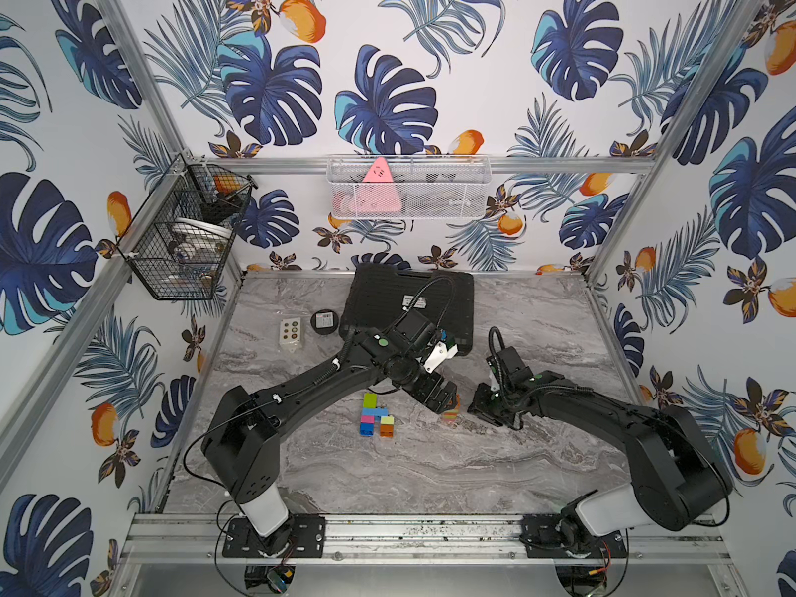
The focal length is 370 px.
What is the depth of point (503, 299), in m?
1.184
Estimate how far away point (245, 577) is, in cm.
72.2
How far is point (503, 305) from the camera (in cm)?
116.8
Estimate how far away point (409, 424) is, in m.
0.920
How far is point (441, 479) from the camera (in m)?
0.840
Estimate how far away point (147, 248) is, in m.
0.768
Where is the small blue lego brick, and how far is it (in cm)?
(366, 429), 89.3 cm
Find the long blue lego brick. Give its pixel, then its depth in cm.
(373, 410), 91.9 cm
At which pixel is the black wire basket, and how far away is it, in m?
(177, 248), 0.852 m
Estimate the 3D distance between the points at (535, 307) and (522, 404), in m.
0.566
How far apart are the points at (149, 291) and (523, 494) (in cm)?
91.5
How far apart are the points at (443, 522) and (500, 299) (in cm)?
67.6
